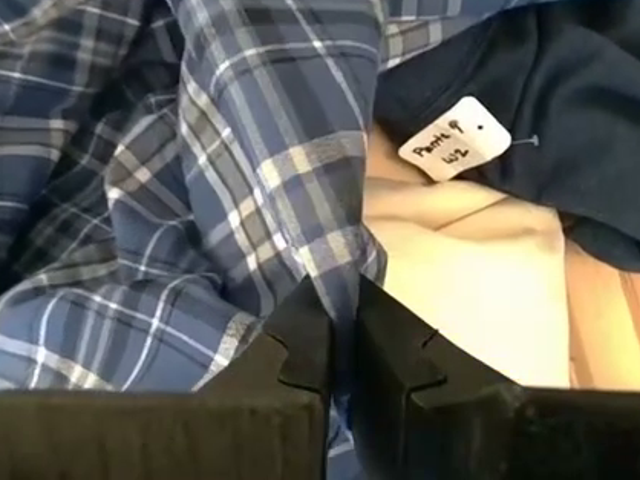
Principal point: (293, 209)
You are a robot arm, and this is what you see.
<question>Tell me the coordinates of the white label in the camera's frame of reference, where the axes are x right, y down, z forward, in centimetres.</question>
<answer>(8.6, -3.4, 24.8)</answer>
